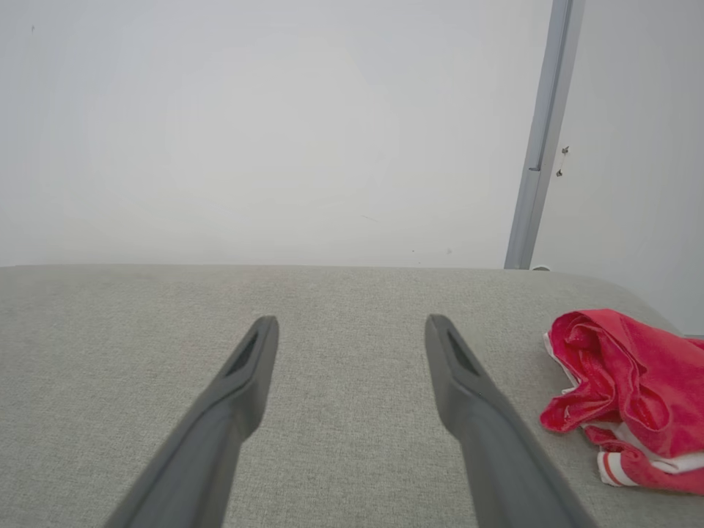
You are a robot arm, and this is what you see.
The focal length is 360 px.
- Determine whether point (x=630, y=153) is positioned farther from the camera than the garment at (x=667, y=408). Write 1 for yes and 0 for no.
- 1
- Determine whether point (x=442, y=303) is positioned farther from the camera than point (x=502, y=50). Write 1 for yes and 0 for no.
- 0
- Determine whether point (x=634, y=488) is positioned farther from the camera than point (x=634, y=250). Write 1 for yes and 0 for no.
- 0
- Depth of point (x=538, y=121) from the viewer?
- Approx. 0.584 m
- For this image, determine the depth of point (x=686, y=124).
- Approx. 0.605 m
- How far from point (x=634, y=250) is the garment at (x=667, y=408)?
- Approx. 0.636 m
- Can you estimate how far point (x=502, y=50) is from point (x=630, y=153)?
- Approx. 0.312 m
